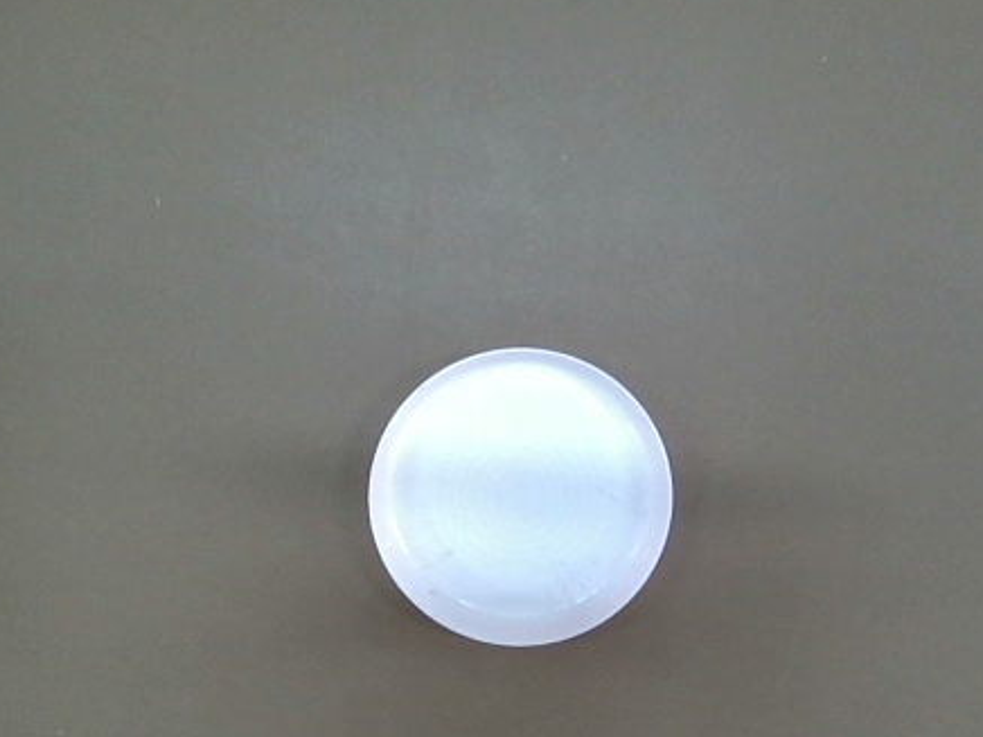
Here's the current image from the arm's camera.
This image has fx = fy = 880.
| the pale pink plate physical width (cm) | 18.6 |
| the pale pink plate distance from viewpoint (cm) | 54.1 |
